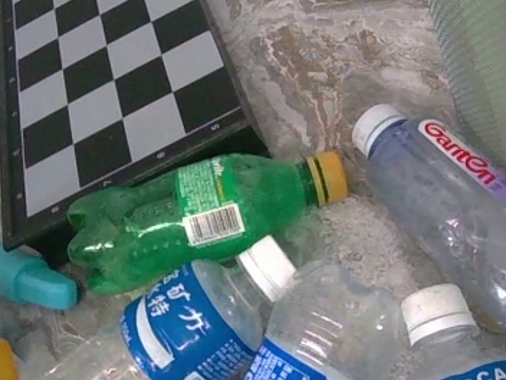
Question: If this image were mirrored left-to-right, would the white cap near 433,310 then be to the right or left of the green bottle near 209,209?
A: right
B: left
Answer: B: left

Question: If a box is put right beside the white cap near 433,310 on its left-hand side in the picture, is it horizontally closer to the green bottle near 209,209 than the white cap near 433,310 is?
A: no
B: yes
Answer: B: yes

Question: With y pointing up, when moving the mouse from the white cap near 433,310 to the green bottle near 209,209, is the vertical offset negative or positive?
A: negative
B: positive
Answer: B: positive

